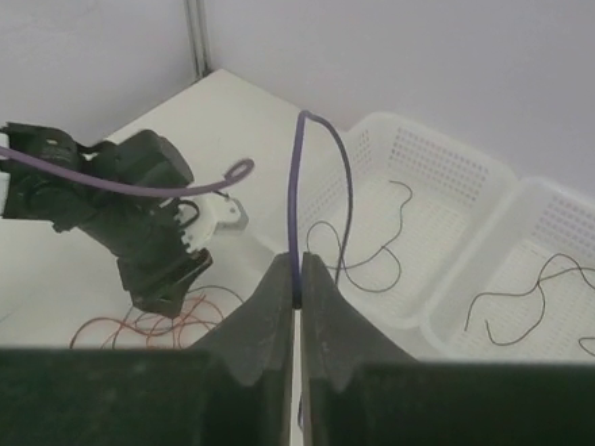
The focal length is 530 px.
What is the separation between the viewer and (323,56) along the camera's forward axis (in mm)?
926

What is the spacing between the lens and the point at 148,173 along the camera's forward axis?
0.482 meters

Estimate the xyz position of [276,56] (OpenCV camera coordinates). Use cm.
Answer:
(-4.0, -32.2, 100.6)

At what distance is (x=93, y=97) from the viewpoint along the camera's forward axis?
39.39 inches

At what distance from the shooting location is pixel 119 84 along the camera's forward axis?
1031mm

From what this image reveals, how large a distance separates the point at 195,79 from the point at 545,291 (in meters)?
0.838

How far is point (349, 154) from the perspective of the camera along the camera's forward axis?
86.0 centimetres

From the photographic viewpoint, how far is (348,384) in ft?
0.127

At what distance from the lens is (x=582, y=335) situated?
2.382 feet

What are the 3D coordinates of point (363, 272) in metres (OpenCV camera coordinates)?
(0.098, 0.073, 0.793)

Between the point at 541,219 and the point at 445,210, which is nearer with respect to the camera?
the point at 541,219

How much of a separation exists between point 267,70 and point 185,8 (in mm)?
213

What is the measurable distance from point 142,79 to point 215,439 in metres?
1.123

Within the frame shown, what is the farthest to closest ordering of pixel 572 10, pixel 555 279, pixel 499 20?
pixel 555 279 > pixel 499 20 > pixel 572 10

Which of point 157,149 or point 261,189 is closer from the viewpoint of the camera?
point 157,149

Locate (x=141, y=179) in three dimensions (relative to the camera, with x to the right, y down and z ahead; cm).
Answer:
(-14.3, -4.0, 48.2)

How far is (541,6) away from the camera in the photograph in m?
0.637

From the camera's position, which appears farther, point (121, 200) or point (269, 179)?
point (269, 179)

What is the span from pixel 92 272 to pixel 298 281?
744mm

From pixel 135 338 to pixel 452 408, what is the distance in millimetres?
742

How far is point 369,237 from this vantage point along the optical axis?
0.837 meters

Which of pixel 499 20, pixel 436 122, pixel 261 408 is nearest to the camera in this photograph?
pixel 261 408

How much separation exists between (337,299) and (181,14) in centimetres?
108.0
